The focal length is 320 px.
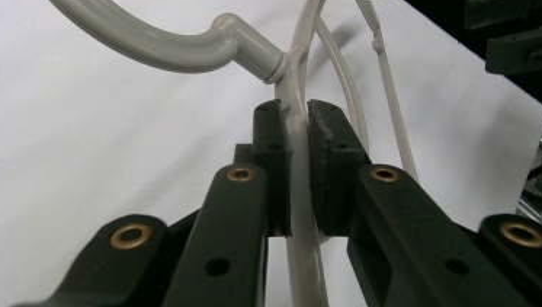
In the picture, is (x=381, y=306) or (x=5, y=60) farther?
(x=5, y=60)

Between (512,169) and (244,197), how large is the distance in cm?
32.3

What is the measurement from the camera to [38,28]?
0.758 feet

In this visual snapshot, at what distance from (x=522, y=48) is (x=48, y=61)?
11.83 inches

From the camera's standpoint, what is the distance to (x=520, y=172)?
0.292 metres

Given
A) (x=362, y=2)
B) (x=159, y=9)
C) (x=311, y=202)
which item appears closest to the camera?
(x=311, y=202)

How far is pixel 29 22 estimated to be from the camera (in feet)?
0.759

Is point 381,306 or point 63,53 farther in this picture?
point 63,53

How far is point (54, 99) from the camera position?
21.0 centimetres

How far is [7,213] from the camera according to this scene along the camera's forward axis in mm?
174

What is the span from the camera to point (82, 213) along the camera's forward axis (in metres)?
0.183

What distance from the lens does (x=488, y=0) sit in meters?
0.219

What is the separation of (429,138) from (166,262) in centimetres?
27.5

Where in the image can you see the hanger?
[159,48]

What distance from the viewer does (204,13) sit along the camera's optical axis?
0.280m

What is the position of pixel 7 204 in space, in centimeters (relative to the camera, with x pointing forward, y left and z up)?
(17.6, 14.5, -2.8)

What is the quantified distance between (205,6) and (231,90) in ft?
0.306

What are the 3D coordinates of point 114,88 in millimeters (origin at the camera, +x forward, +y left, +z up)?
(225, 111, 46)
